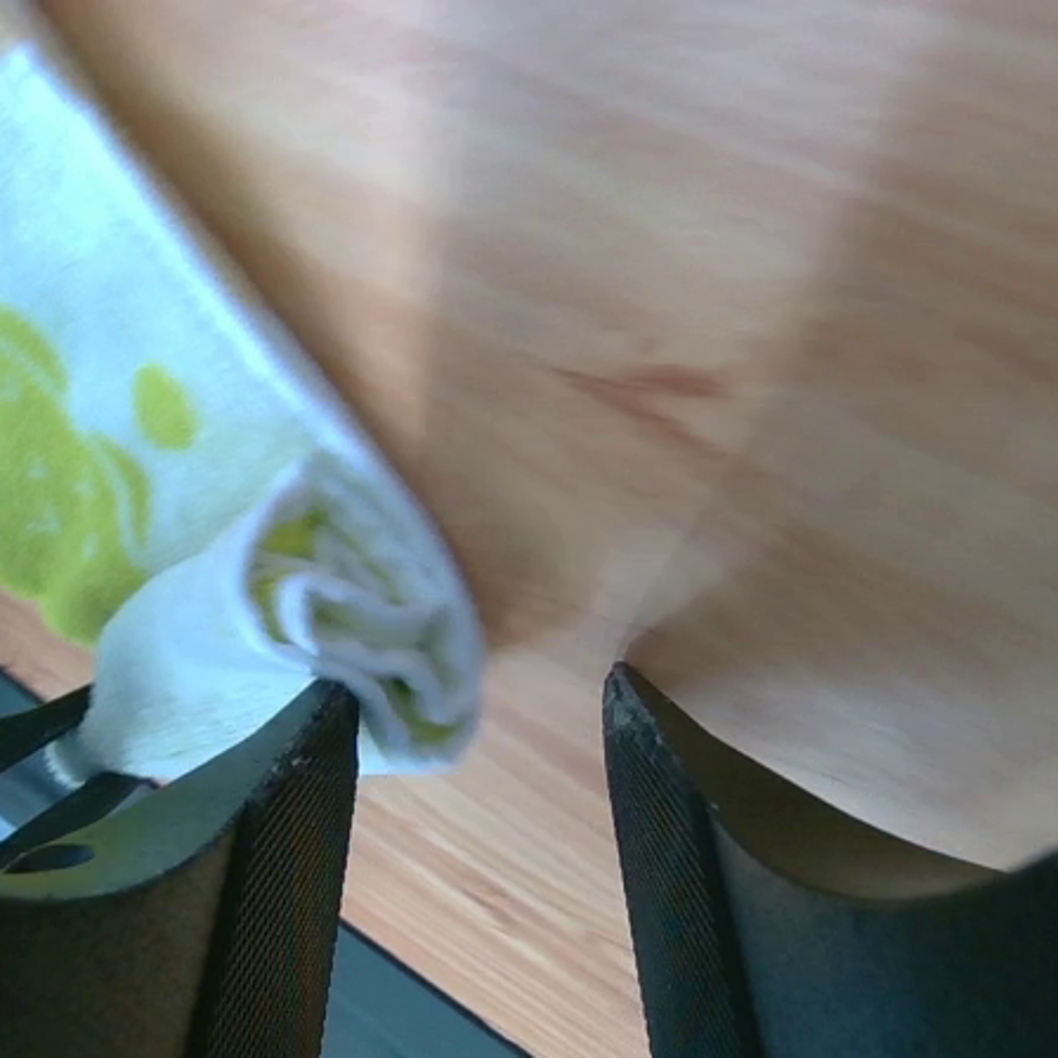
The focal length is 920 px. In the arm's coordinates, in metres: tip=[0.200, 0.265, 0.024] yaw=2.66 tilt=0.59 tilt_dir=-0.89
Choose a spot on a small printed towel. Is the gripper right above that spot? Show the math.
Small printed towel: pixel (10, 341)
Spot straight below the gripper: (520, 645)
Gap right in the picture ≈ -0.101 m
Gap up in the picture ≈ 0.038 m
Picture right, in the arm's axes = (cos(yaw), sin(yaw)) = (cos(2.66), sin(2.66)) = (-0.886, 0.463)
Picture up, in the arm's axes = (-sin(yaw), cos(yaw)) = (-0.463, -0.886)
Move = gap right × picture right + gap up × picture up = -0.101 × (-0.886, 0.463) + 0.038 × (-0.463, -0.886) = (0.072, -0.080) m
New position = tip + move = (0.200, 0.265) + (0.072, -0.080) = (0.272, 0.185) m
Length of the move = √(0.072² + (-0.080)²) = 0.108 m
Lined up (within 0.02 m)? 0.108 ≥ 0.02, so no
